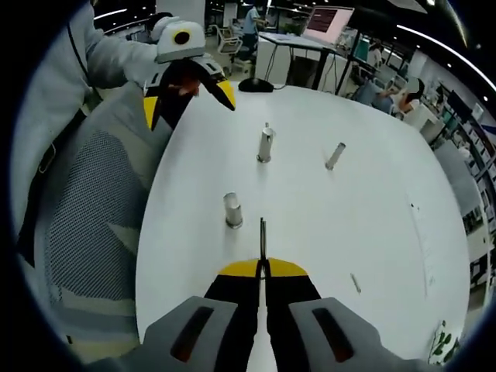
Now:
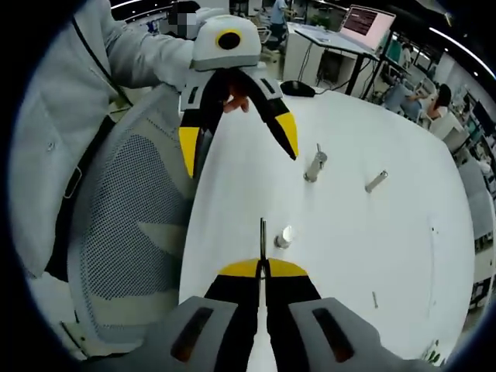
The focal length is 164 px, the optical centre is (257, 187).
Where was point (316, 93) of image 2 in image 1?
[275, 88]
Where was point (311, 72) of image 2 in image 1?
[281, 78]
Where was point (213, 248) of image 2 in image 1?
[169, 231]
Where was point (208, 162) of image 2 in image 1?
[167, 154]
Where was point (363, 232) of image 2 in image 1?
[328, 208]
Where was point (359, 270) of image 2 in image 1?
[330, 249]
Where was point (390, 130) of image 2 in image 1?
[354, 116]
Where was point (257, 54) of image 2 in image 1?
[203, 47]
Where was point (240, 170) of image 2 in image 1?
[196, 158]
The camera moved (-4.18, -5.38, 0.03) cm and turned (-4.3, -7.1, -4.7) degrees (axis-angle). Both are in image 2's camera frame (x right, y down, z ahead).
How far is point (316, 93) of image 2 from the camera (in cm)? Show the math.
Same point in image 1: (275, 88)
Lens distortion: too large to triangulate
Depth ≈ 43.3 cm
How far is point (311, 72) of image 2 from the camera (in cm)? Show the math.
Same point in image 1: (281, 78)
Lens distortion: too large to triangulate
Depth ≈ 151.3 cm
